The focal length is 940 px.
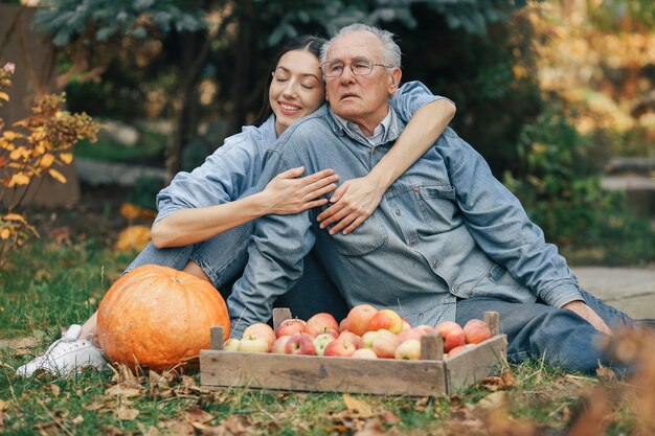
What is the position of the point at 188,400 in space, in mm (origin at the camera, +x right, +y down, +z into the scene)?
(-488, 644, 3309)

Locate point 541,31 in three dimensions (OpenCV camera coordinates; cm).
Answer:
(196, -171, 862)

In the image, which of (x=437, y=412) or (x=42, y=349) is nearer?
(x=437, y=412)

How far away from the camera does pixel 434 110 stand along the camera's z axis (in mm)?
4090

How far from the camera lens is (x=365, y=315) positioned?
3.65 metres

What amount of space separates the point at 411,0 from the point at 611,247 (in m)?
2.59

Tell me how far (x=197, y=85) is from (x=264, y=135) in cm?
447

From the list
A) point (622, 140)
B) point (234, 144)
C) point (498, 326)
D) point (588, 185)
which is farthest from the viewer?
point (622, 140)

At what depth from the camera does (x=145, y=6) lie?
601 centimetres

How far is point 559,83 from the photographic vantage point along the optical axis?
10.2 metres

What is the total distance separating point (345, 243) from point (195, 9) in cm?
312

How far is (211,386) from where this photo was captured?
3.38 m

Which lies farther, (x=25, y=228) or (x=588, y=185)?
(x=588, y=185)

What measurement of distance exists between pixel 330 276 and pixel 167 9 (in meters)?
2.76

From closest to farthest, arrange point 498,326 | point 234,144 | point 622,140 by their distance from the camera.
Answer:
1. point 498,326
2. point 234,144
3. point 622,140

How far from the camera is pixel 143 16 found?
648 cm

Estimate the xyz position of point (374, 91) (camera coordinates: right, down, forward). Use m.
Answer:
(0.19, -0.53, 3.94)

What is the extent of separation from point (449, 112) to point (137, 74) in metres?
6.36

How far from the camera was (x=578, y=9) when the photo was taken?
50.0ft

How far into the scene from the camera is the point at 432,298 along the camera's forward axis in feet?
13.0

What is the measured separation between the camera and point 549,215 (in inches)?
296

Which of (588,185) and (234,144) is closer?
(234,144)

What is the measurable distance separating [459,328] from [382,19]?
3.85 metres
